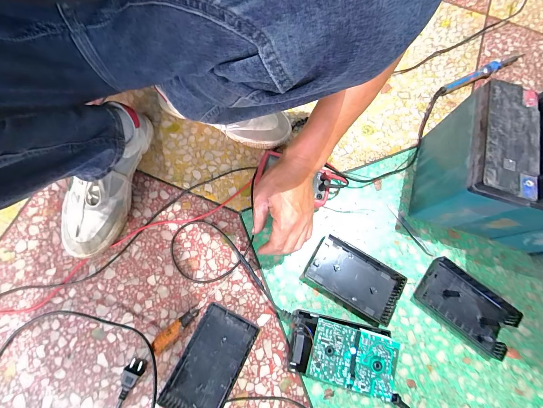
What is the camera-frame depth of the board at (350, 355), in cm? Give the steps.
Edge pixels: (289, 343), (395, 368)
Real size across the line of sight ≈ 16.5 cm
Size in pixels = √((395 - 289)² + (368 - 343)²) = 109 px
Focal length ≈ 250 px
Distance = focal length × real size / size in pixels = 250 × 16.5 / 109 = 37.8 cm
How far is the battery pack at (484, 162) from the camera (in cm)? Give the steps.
Edge pixels: (489, 80), (489, 218)
Real size across the line of sight ≈ 22.5 cm
Size in pixels = 218 - 80 = 138 px
Distance = focal length × real size / size in pixels = 250 × 22.5 / 138 = 40.8 cm
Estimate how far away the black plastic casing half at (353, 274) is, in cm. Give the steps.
Edge pixels: (311, 257), (396, 307)
Real size across the line of sight ≈ 16.7 cm
Size in pixels = √((396 - 311)² + (307 - 257)²) = 99 px
Distance = focal length × real size / size in pixels = 250 × 16.7 / 99 = 42.2 cm
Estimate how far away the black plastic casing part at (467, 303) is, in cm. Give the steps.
Edge pixels: (417, 285), (507, 350)
Real size across the line of sight ≈ 18.6 cm
Size in pixels = √((507 - 417)² + (350 - 285)²) = 111 px
Distance = focal length × real size / size in pixels = 250 × 18.6 / 111 = 41.9 cm
